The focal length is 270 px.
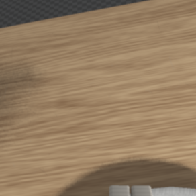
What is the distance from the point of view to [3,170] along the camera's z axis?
242 millimetres

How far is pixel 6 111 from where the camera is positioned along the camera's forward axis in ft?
0.925

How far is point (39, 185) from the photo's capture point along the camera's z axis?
226 millimetres

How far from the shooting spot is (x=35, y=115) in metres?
0.271

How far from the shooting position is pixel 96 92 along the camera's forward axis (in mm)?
273

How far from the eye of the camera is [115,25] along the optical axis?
0.331 m

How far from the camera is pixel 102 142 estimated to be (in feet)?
0.781

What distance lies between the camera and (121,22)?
1.086 ft

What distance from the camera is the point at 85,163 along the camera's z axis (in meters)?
0.229
